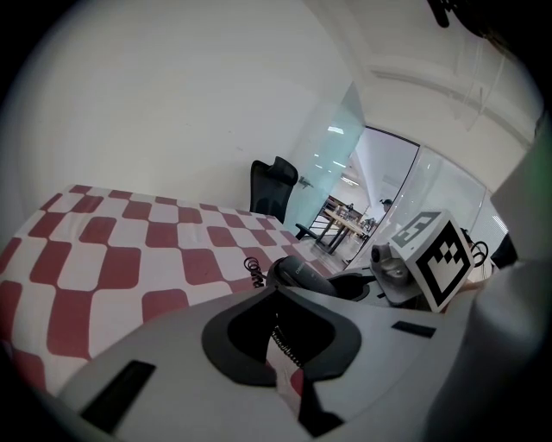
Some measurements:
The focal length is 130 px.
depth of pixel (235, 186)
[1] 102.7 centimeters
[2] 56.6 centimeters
1
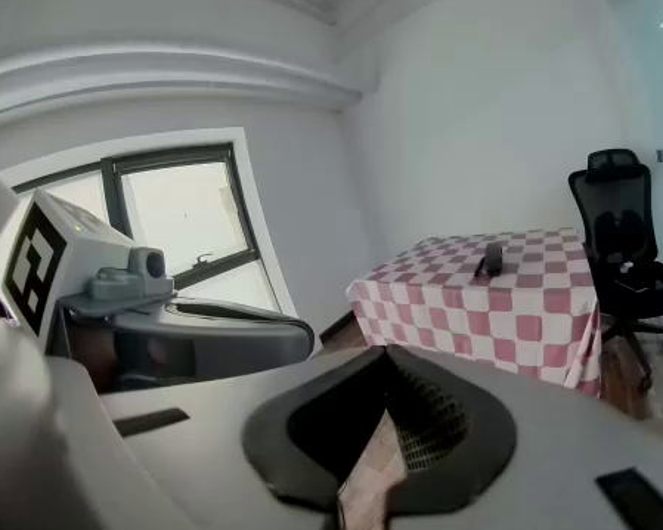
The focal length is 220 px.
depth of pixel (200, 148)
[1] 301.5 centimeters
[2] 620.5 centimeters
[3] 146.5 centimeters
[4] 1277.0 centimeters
3
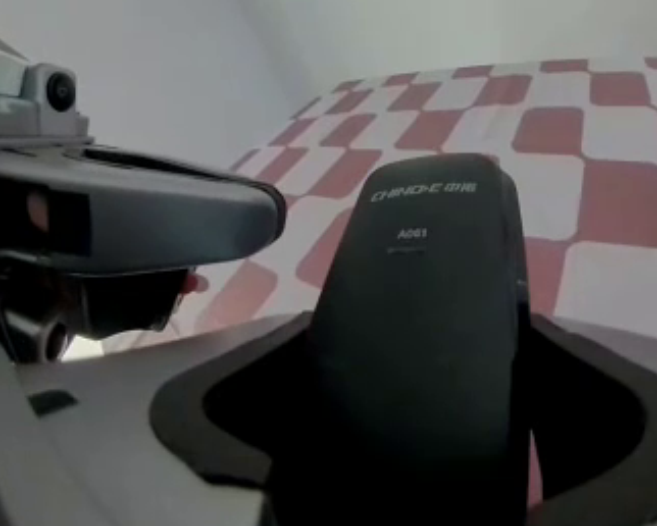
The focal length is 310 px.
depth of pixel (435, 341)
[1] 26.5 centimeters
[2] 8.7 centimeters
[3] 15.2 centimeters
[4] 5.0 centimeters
2
